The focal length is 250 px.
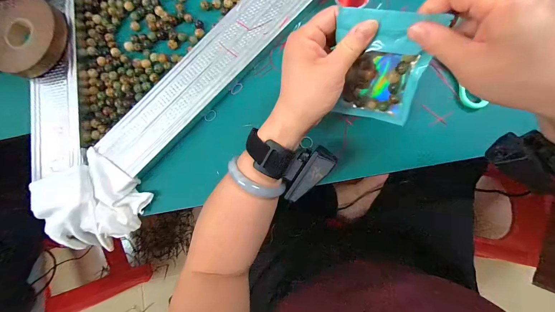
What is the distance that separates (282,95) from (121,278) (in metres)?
1.249

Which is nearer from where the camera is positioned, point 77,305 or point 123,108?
point 123,108

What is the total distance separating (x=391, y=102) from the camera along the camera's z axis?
26.2 centimetres

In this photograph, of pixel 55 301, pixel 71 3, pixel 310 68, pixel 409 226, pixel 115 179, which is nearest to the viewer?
pixel 310 68

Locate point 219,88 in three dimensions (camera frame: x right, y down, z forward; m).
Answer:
(-0.076, -0.089, 0.330)

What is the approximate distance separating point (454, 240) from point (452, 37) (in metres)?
0.431

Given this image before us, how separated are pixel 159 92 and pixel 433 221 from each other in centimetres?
53.5

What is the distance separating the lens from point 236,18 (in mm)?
339

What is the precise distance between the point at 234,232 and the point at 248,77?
204 millimetres

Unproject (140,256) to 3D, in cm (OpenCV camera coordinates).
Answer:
(-64.1, 46.9, 117.5)

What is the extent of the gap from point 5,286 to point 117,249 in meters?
0.448

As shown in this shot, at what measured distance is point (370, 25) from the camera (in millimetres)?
213

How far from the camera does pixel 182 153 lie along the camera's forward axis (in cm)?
35.9

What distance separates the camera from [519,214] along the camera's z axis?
0.609 m

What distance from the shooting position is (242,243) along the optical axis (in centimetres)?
29.5

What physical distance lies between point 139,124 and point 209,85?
108 mm

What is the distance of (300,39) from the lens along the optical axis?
22.0 cm

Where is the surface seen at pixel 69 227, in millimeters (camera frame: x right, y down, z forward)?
(-288, 99, 349)

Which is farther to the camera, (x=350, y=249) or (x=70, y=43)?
(x=350, y=249)

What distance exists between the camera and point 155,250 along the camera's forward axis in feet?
4.080

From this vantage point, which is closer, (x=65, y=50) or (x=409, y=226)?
(x=65, y=50)

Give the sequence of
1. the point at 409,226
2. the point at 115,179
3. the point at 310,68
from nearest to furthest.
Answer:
the point at 310,68 → the point at 115,179 → the point at 409,226

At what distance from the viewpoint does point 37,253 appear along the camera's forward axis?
0.689m
